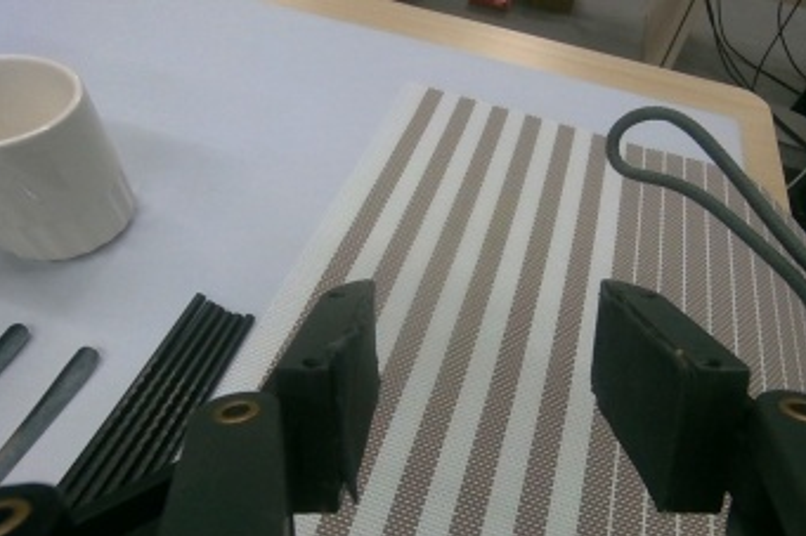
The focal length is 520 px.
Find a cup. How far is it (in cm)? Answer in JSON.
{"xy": [31, 171], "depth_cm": 19.5}
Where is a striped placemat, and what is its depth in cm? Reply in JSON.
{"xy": [485, 218], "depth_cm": 27.9}
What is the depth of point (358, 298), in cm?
9.5
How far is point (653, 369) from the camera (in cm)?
7.8
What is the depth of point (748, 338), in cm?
24.8
